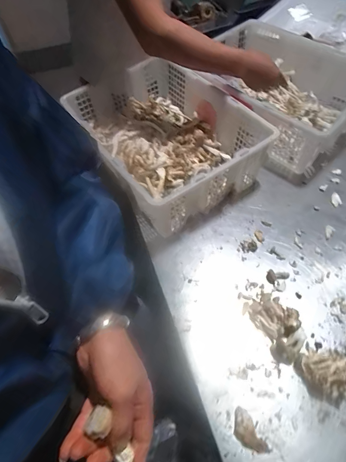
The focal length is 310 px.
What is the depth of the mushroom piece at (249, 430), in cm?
49.2
